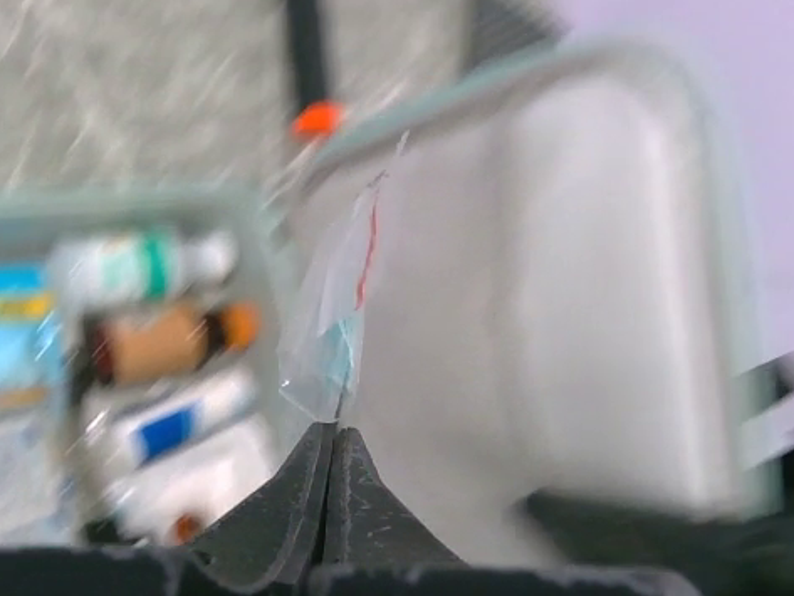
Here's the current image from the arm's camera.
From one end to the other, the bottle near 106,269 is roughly 4.8 inches.
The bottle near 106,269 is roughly 1.8 inches across.
